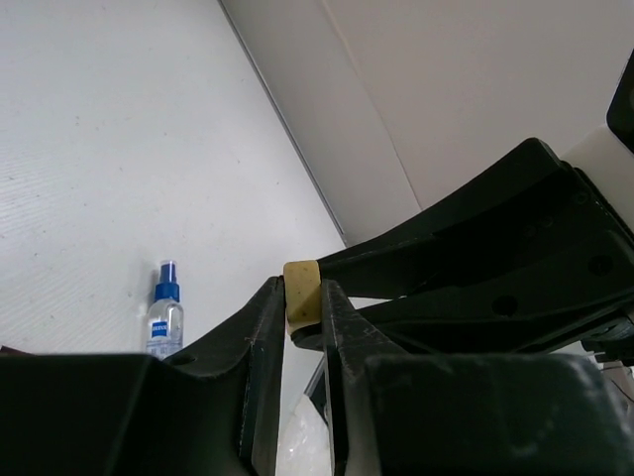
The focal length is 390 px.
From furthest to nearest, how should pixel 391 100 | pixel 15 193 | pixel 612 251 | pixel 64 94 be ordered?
pixel 391 100 > pixel 64 94 > pixel 15 193 > pixel 612 251

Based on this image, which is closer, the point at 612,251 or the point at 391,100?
the point at 612,251

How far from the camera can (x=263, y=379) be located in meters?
0.081

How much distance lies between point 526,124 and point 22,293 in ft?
2.355

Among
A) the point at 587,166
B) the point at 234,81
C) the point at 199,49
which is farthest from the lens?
the point at 234,81

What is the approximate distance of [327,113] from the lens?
2.461 ft

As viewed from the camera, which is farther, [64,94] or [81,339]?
[64,94]

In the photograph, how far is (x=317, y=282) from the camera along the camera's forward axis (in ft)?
0.486

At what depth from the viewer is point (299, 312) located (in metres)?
0.145

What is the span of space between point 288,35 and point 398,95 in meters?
0.234

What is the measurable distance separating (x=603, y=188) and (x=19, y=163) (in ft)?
1.293

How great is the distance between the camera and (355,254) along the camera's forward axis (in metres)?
0.165

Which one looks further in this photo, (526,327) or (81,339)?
(81,339)

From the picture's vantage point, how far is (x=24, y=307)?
0.928ft

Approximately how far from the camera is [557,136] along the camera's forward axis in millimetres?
643

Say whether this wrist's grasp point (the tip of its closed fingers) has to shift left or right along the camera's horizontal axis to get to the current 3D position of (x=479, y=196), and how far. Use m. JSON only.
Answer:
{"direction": "right", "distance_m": 0.074}

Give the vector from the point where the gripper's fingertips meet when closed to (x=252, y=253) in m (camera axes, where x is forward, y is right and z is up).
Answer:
(0.371, -0.085, 0.003)

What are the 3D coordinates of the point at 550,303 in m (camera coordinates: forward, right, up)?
(0.135, 0.081, -0.021)

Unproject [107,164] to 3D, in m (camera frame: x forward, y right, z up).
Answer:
(0.379, -0.209, 0.078)

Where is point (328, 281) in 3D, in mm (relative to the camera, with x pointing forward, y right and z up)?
(137, 3, -13)

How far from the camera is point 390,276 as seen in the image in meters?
0.181

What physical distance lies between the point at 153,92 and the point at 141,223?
6.92 inches

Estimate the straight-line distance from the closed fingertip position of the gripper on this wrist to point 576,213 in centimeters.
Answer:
11.0

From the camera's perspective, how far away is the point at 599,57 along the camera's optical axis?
582 millimetres

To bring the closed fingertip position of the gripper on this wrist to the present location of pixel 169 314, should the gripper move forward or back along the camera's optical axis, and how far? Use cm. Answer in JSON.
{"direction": "forward", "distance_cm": 20.6}

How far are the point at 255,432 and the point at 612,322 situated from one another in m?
0.144

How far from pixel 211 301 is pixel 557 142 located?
2.003 feet
